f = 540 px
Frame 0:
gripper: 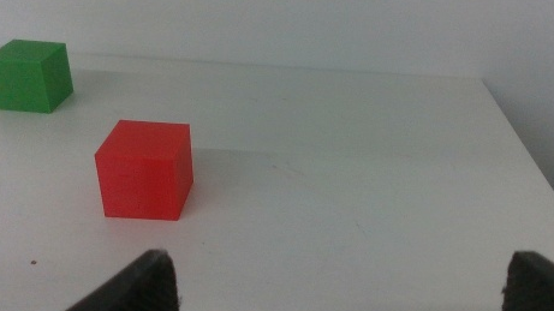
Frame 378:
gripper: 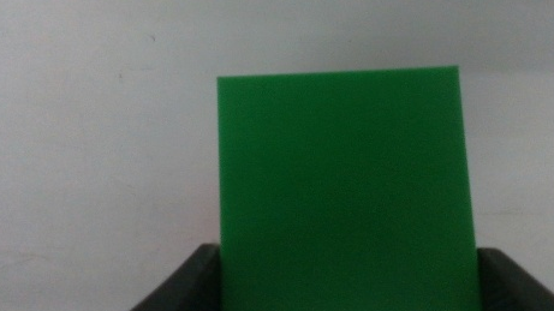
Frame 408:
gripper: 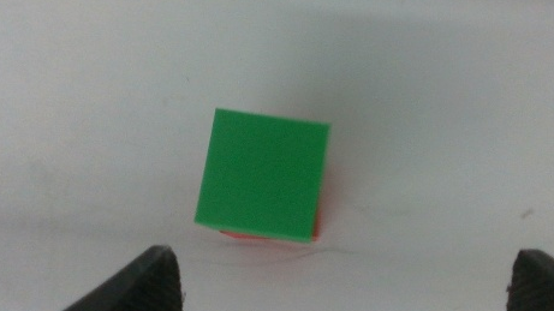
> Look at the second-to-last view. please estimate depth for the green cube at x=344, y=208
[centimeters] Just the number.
10.6
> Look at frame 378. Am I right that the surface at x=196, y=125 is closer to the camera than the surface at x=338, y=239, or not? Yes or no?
no
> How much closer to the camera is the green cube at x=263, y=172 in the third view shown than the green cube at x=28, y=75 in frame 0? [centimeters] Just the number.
26.3
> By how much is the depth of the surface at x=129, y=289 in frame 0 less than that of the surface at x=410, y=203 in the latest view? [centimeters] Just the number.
23.9
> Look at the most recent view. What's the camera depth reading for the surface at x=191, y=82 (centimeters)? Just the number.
35.9
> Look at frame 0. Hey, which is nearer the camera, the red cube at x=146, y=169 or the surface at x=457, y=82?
red cube at x=146, y=169
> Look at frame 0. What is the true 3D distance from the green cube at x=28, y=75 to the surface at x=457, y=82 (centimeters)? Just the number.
44.8
